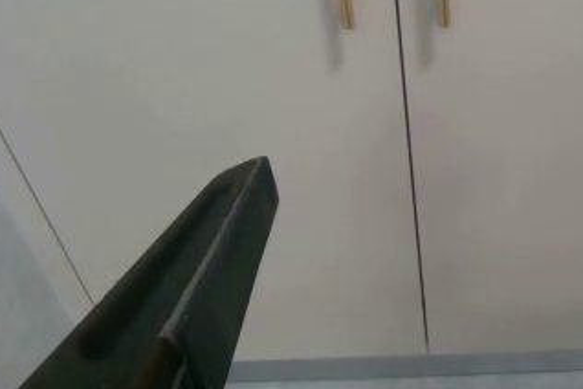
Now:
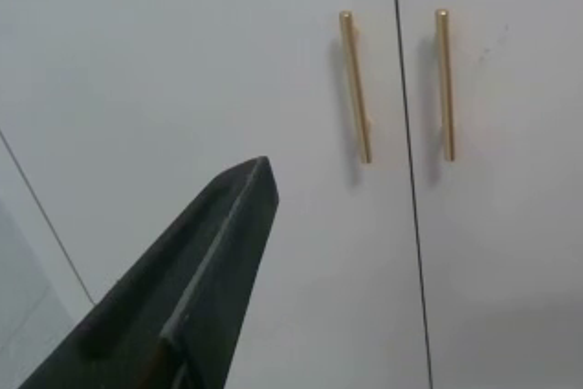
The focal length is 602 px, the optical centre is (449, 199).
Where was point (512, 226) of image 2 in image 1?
[514, 120]
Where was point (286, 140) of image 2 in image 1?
[259, 8]
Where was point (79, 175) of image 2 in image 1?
[25, 53]
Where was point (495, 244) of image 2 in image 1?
[496, 143]
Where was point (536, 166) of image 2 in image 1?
[542, 43]
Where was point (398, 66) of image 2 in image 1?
out of view
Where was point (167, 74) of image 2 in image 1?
out of view
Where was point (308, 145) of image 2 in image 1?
[284, 15]
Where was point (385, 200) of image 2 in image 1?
[372, 86]
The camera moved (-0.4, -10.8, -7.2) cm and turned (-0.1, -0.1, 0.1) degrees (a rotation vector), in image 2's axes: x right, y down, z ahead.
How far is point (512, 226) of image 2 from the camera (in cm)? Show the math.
Match in image 1: (514, 120)
Lens distortion: small
With the camera's turn undone = (514, 120) rotated by (0.1, 0.1, -0.1) degrees = (515, 119)
Disparity in y = 119 − 226 = -107 px
Pixels from centre = 119 − 199 = -80 px
Depth = (focal length × move down − pixels from centre × move ahead) / disparity = (602 × (-10.8) − (-80) × (-7.2)) / (-107) = (-6501.6 − 576) / (-107) = -7077.6 / (-107) = 66.1 cm
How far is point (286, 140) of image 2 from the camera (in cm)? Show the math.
Match in image 1: (259, 8)
Lens distortion: small
With the camera's turn undone = (259, 8) rotated by (0.1, 0.1, -0.1) degrees = (260, 7)
Disparity in y = 7 − 140 = -133 px
Pixels from centre = 7 − 199 = -192 px
Depth = (focal length × move down − pixels from centre × move ahead) / disparity = (602 × (-10.8) − (-192) × (-7.2)) / (-133) = (-6501.6 − 1382.4) / (-133) = -7884 / (-133) = 59.3 cm
